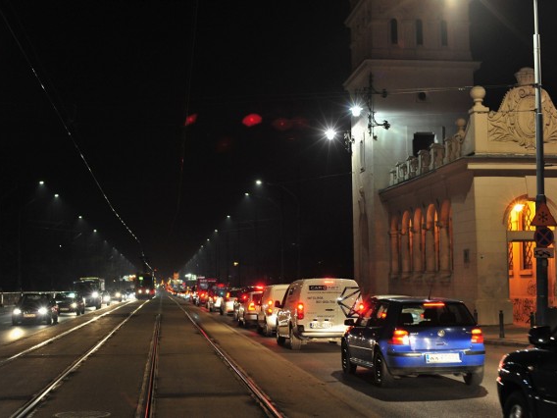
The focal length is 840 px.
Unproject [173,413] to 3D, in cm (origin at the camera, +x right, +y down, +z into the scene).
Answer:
(-146, 283, 1166)

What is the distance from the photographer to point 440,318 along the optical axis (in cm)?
1466

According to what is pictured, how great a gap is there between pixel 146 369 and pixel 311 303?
19.5 ft

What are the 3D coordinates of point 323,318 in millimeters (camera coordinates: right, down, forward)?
(1180, 2891, 22267)

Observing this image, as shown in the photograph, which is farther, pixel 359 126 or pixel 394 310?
pixel 359 126

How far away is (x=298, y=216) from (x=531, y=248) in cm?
2011

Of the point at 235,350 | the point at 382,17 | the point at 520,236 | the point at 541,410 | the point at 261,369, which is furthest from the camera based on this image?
the point at 382,17

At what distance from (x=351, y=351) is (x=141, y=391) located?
4289 millimetres

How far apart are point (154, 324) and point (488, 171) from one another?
53.8ft

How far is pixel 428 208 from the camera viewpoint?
123ft

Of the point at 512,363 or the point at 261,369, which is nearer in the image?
the point at 512,363

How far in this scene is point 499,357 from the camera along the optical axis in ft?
66.0

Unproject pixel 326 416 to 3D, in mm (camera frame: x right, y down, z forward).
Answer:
(645, 2815, 11430)

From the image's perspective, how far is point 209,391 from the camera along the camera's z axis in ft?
45.8

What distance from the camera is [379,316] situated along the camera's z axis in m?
15.2

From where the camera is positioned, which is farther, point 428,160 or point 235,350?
point 428,160

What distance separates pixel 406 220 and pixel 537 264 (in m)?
19.5

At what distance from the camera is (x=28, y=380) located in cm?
1578

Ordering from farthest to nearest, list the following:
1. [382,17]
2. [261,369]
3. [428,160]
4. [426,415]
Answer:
[382,17], [428,160], [261,369], [426,415]

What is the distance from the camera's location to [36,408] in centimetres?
1211

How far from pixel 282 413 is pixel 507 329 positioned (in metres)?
19.3

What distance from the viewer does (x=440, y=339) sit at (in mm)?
14073

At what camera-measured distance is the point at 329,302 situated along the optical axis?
2239cm
